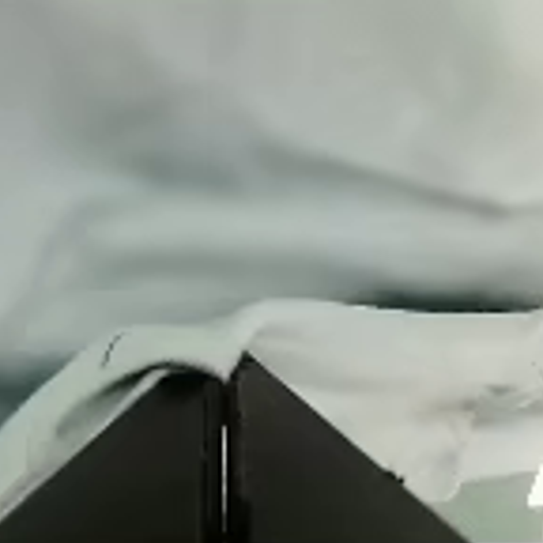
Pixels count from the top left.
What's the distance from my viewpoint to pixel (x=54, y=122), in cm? 23.0 cm
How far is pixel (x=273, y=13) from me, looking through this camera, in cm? 25.6 cm
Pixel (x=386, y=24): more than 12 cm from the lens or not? Yes
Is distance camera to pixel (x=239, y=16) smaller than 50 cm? Yes
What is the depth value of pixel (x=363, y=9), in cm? 27.5 cm
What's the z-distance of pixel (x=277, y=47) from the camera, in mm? 261 mm
